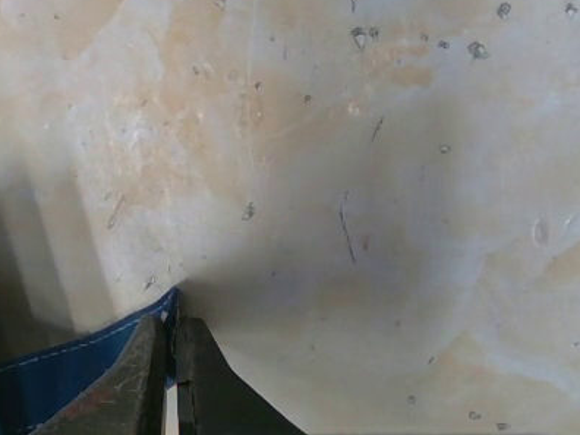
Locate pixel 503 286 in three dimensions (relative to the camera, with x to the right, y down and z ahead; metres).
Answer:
(0.041, 0.013, 0.129)

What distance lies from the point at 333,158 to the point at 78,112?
6.2 cm

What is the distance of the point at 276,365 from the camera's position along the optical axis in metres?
0.149

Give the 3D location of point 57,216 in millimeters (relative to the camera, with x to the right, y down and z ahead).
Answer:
(-59, 0, 156)

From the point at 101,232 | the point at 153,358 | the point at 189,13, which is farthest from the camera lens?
the point at 101,232

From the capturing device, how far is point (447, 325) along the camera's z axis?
13.5 cm

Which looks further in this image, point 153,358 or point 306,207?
point 306,207

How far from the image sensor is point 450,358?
0.447 feet

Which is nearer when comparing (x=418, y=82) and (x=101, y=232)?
(x=418, y=82)

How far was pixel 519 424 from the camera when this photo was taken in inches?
5.35

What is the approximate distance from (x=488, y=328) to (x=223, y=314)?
5.7 centimetres

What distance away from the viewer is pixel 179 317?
147 millimetres

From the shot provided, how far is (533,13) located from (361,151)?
0.038 m

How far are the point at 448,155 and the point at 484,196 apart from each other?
0.033 feet

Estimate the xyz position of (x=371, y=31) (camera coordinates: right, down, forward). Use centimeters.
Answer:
(1.5, -3.5, 12.4)

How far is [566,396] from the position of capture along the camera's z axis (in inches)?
5.19

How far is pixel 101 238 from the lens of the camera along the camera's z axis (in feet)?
0.503

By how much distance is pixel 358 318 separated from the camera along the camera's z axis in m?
0.140

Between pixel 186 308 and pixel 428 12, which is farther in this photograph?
pixel 186 308

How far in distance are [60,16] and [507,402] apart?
0.128 metres

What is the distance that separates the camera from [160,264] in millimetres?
150

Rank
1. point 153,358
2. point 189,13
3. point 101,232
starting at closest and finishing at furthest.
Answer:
point 153,358 < point 189,13 < point 101,232

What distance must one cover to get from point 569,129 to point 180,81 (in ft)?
0.248
